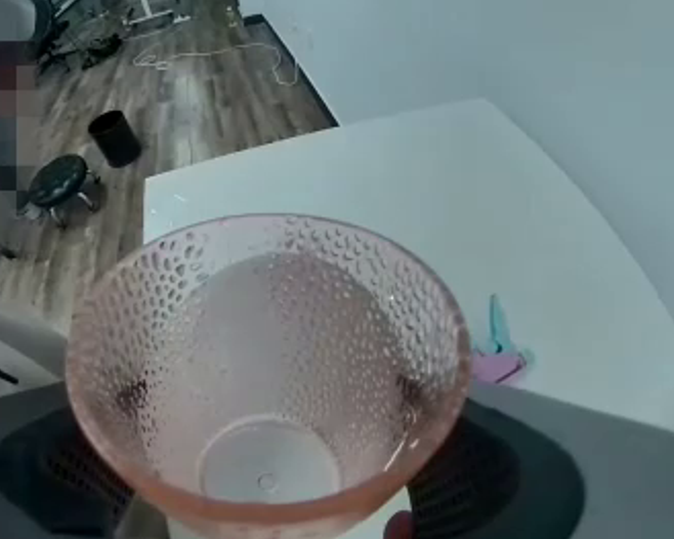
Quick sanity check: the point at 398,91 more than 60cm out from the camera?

Yes

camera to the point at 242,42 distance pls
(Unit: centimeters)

About 223.4cm

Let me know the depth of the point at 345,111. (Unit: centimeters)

About 139.1cm

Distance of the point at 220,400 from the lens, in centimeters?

About 9.5cm

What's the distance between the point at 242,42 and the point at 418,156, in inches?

About 107.7in

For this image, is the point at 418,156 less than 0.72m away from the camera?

Yes

